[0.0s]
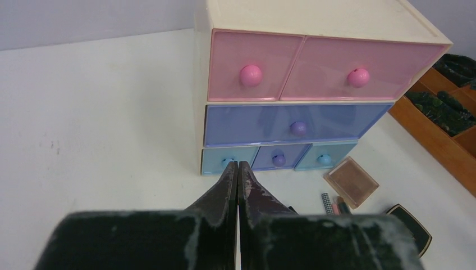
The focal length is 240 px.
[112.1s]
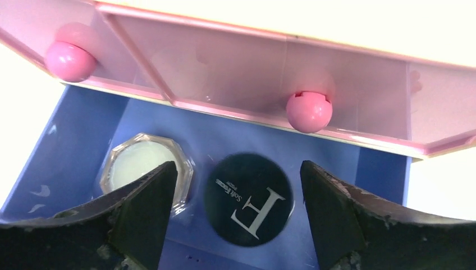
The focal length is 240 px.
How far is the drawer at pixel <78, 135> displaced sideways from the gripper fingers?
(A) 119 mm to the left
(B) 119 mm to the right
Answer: A
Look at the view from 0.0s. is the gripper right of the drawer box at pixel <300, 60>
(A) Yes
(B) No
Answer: B
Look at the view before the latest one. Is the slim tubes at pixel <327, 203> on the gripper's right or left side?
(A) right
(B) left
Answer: A
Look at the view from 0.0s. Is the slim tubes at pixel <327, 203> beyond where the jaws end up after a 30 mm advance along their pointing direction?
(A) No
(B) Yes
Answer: B
